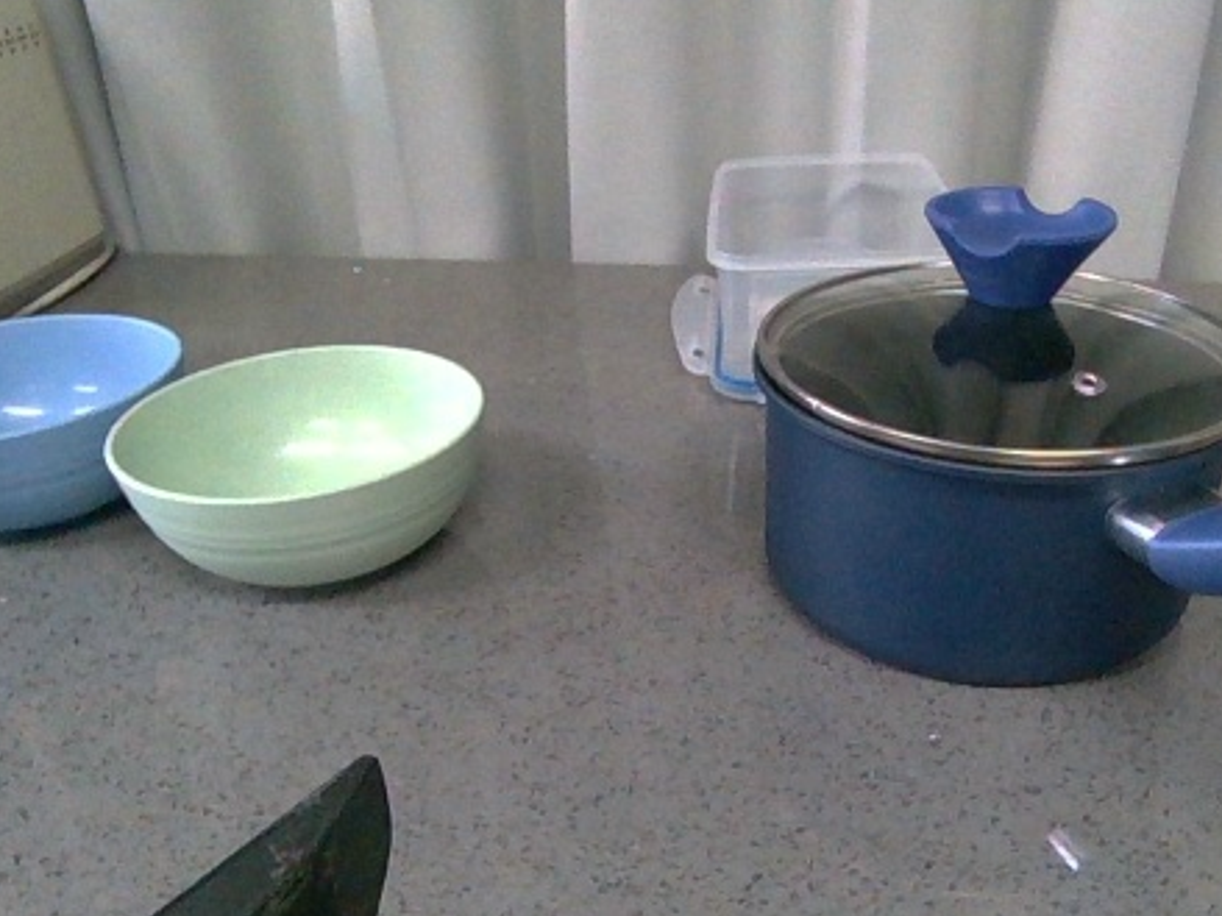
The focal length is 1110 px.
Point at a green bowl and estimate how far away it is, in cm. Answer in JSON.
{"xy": [290, 469], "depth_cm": 47.3}
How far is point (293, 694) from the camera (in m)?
0.365
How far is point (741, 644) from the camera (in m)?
0.389
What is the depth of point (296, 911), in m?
0.081
